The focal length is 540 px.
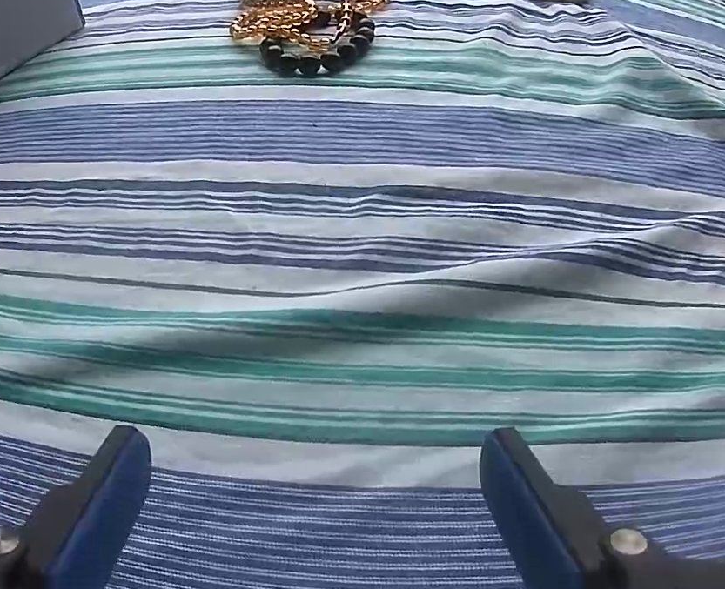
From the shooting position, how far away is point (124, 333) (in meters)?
0.184

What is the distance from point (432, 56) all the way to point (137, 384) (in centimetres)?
24.8

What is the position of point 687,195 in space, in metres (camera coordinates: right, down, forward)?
(0.171, -0.050, 0.239)

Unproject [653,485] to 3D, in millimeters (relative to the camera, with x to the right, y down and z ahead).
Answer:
(102, 66, 159)

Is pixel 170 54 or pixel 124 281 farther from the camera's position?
pixel 170 54

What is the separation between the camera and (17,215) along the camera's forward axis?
0.739ft

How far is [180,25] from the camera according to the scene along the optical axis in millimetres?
332

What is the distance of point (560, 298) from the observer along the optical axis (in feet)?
0.663

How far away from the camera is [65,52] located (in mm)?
320

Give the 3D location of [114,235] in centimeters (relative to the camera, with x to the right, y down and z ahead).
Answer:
(-10.9, -2.6, 21.8)

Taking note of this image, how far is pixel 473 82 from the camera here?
289mm

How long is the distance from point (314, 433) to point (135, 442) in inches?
3.08

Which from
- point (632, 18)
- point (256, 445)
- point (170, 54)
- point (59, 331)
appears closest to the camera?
point (256, 445)

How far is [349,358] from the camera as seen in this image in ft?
0.612

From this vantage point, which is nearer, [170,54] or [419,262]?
[419,262]

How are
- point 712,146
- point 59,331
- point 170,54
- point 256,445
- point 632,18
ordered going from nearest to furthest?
point 256,445
point 59,331
point 712,146
point 170,54
point 632,18

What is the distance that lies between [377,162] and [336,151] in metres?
0.021

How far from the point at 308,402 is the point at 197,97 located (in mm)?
194

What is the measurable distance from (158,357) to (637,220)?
219 mm

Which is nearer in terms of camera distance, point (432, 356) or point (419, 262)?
point (432, 356)

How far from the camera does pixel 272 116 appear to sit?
0.265 m

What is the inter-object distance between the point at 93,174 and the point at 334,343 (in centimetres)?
15.6

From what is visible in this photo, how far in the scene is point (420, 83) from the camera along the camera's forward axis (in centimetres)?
28.3
